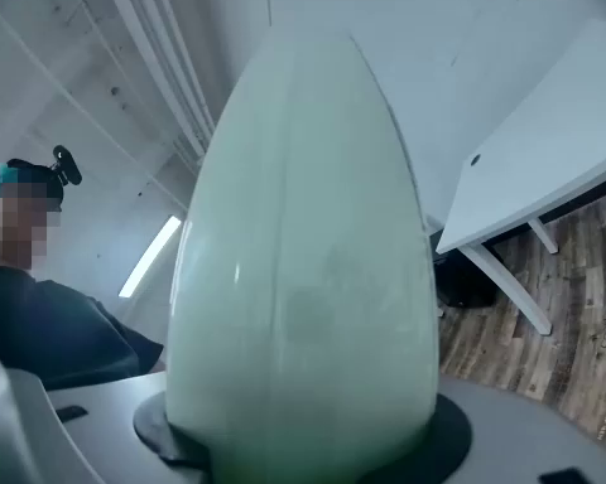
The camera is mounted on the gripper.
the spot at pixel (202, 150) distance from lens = 5.8 ft
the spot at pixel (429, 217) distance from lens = 5.0 ft
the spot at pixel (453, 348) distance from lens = 3.3 ft
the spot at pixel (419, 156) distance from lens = 3.8 ft
